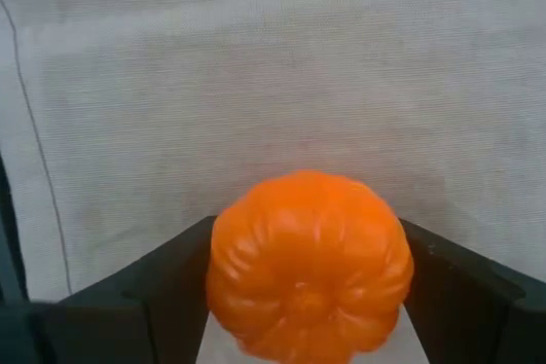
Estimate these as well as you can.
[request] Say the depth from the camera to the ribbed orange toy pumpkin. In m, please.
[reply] 0.075
